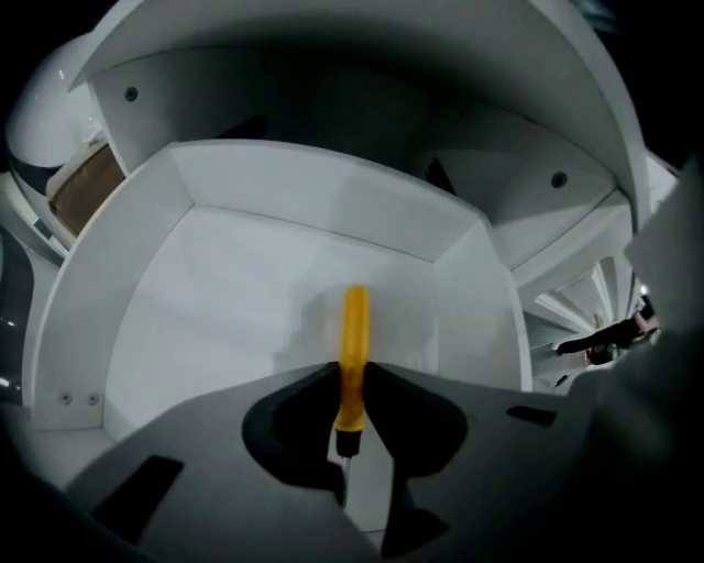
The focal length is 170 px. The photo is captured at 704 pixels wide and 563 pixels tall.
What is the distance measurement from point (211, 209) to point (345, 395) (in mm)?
214

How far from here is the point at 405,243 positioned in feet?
0.533

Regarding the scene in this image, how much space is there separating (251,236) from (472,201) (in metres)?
0.250

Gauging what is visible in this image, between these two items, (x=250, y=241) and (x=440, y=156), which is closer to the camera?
(x=250, y=241)

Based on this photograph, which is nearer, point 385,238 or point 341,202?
point 341,202

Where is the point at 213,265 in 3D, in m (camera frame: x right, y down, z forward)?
(-0.122, -0.014, 0.123)

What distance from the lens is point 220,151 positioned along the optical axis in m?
0.091

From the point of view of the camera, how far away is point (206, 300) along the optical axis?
112 mm

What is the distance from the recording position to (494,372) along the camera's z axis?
3.35 inches

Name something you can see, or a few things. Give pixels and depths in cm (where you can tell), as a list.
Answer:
- yellow handle (352,335): 10.8 cm
- open white drawer (144,331)

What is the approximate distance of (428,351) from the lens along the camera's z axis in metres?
0.146

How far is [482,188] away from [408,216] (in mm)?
116

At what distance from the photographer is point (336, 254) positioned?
0.155 meters

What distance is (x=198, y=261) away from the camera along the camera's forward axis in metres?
0.120

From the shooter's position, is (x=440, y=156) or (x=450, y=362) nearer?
(x=450, y=362)

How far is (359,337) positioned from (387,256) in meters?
0.093

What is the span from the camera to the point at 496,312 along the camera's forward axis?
0.314ft

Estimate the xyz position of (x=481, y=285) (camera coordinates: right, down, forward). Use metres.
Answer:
(0.104, 0.004, 0.114)
